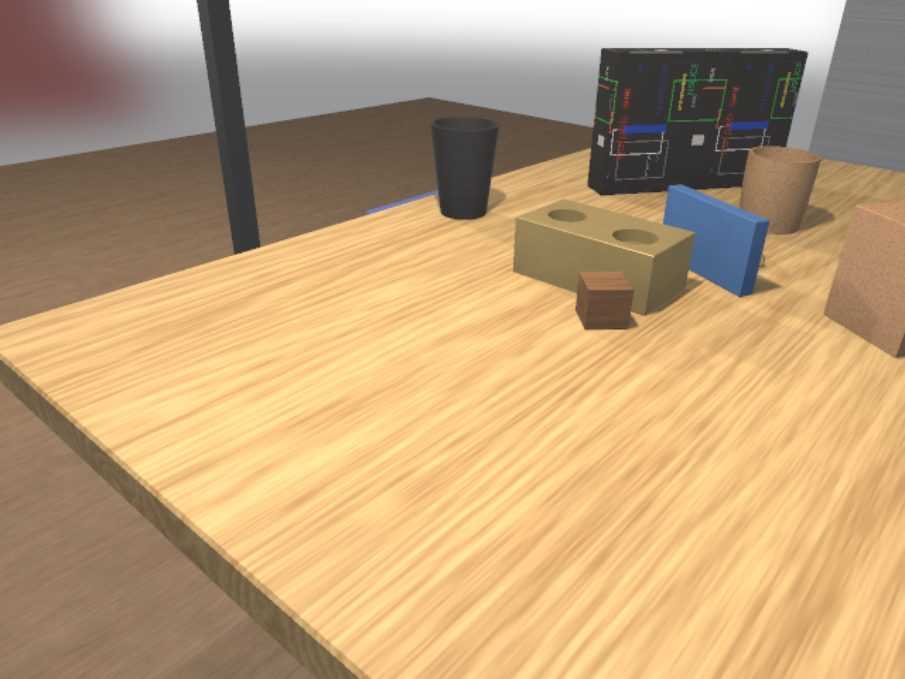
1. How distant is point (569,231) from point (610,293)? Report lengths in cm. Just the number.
7.8
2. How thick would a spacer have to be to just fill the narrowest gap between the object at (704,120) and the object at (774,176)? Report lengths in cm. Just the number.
9.5
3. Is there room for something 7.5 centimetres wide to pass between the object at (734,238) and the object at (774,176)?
Yes
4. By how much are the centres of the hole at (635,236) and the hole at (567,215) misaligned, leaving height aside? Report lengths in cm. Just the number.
6.7
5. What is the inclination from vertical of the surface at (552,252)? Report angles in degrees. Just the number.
0
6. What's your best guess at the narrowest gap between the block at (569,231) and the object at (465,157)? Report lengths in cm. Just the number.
10.6
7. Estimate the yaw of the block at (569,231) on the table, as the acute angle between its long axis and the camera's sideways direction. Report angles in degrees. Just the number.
42
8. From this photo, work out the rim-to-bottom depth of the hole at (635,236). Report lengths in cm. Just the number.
1.0
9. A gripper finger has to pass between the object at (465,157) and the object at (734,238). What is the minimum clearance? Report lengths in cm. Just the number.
17.7
